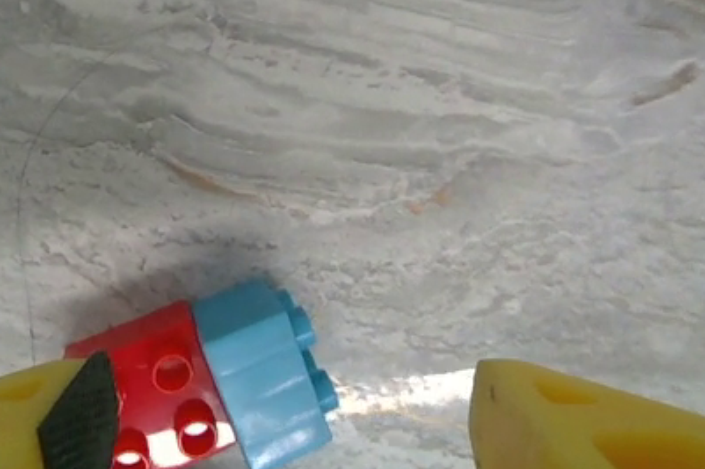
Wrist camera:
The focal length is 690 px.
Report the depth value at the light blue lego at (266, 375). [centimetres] 14.6cm.
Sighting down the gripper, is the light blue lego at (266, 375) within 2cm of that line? No.
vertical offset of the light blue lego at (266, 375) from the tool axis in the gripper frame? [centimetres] Down by 3.6cm.
